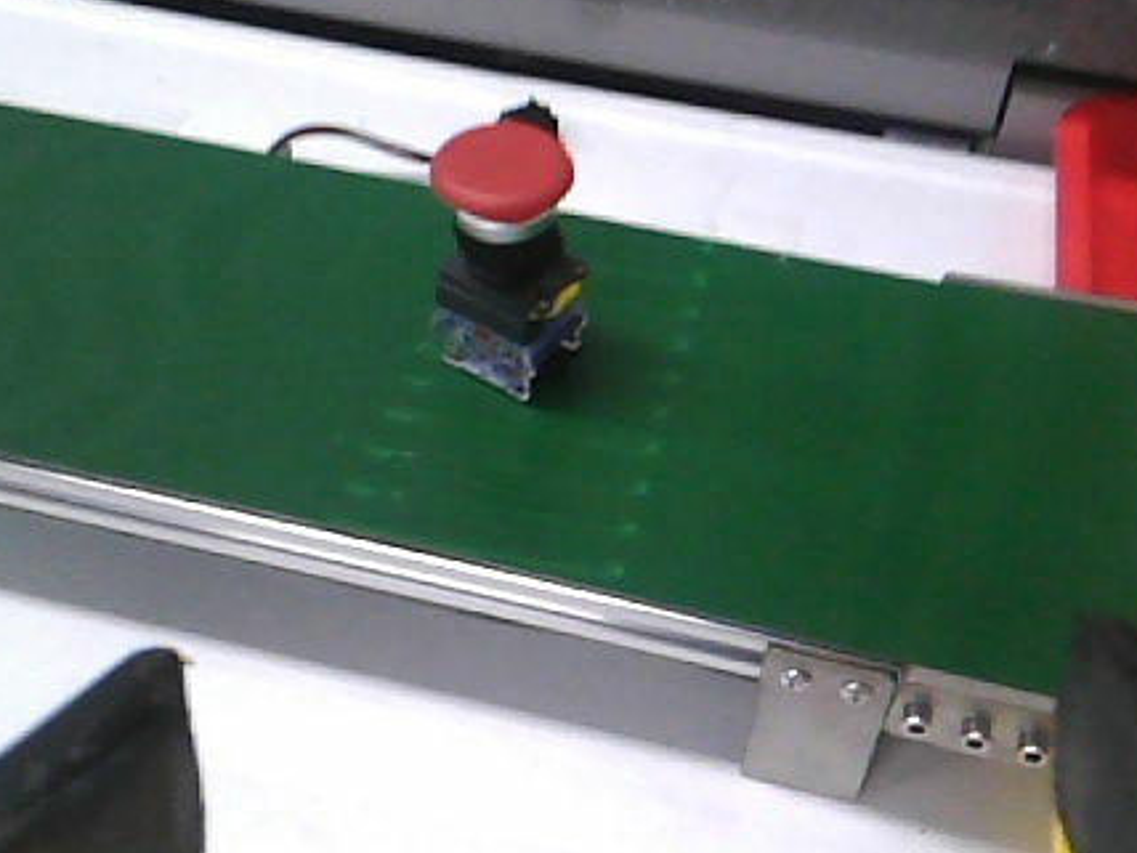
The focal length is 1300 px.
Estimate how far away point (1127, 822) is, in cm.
10.2
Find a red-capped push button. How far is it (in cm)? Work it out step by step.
Position in the image: (508, 174)
Opposite edges: (431, 171), (572, 171)
Size in pixels = 572 - 431 = 141 px
True size ≈ 3.7 cm
Depth = focal length · true size / size in pixels = 1300 · 3.7 / 141 = 34.1 cm
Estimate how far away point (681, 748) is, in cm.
38.6
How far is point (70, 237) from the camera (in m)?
0.42
